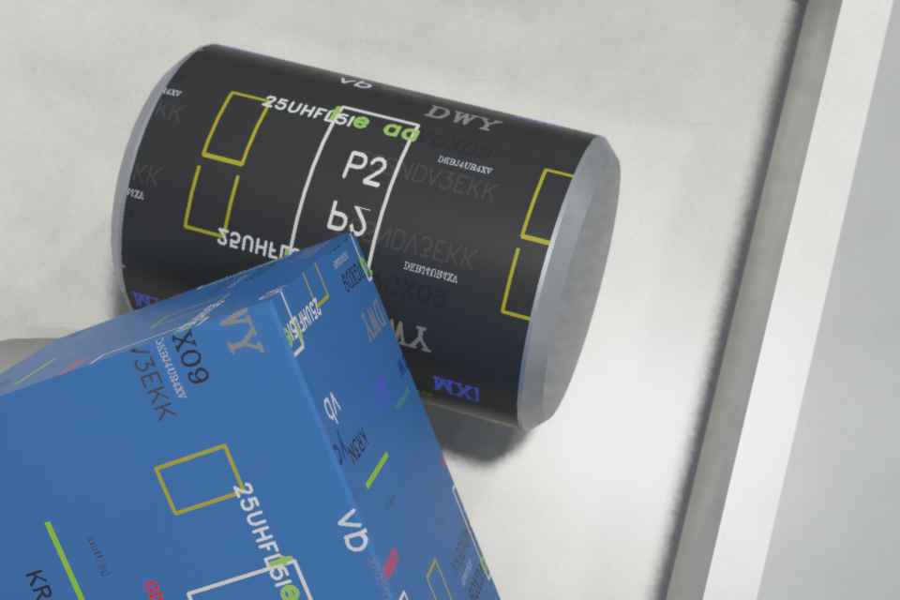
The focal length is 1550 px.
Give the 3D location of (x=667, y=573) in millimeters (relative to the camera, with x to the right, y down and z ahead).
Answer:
(60, 76, 430)

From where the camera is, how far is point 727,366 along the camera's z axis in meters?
0.426

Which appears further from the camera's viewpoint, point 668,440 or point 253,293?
point 668,440

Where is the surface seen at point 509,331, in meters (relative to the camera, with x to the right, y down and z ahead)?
(0.013, 0.007, 0.346)

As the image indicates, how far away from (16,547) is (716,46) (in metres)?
0.253

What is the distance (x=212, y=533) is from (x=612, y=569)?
0.537ft

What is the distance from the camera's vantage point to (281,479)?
0.293 m

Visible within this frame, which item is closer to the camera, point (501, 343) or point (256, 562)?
point (256, 562)

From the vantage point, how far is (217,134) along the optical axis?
0.362 metres

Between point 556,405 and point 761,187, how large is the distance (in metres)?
0.106

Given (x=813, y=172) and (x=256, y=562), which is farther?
(x=813, y=172)

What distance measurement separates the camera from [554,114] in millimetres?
452

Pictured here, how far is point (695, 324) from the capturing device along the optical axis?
441 mm

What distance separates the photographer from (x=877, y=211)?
44.8 cm

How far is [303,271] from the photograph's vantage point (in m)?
0.309

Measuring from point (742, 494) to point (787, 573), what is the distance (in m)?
0.081

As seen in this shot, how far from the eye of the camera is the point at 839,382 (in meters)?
0.440
